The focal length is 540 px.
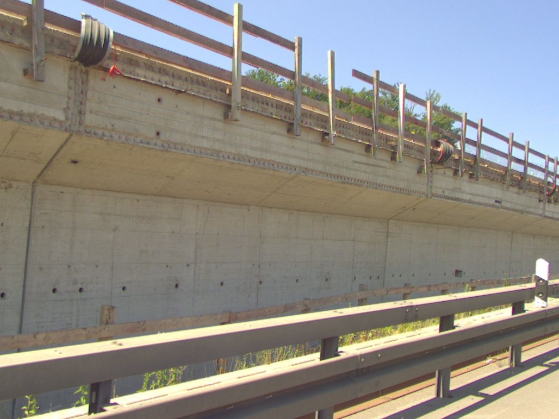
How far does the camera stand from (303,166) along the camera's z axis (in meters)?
10.2

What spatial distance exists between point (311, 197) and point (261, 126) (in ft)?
8.81

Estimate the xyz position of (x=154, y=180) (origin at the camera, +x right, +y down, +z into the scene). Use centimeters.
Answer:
(-197, -45, 834)

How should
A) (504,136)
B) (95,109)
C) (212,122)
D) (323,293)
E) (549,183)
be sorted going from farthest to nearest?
(549,183)
(504,136)
(323,293)
(212,122)
(95,109)

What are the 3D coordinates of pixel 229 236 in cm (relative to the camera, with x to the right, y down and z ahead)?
(-95, 48, 1013)

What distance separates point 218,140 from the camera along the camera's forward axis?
8419 millimetres

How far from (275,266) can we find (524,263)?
15952mm

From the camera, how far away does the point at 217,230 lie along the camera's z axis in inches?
391

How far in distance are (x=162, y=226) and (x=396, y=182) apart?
6.12 metres

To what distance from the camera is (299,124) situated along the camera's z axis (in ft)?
32.0

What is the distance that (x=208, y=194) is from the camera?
9489 millimetres

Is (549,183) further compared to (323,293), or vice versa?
(549,183)

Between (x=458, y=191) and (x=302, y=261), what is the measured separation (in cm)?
578

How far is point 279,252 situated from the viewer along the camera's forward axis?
11265mm

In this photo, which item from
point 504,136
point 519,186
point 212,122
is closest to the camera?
point 212,122

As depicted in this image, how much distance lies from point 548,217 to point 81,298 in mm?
20136

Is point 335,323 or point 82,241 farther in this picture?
point 335,323

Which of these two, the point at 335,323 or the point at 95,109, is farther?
the point at 335,323

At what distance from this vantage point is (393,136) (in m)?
12.8

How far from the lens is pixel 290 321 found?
11.6 metres

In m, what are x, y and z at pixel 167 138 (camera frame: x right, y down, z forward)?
(-1.60, -0.99, 7.63)

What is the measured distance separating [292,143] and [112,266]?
3.89 m

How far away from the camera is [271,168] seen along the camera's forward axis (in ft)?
31.3
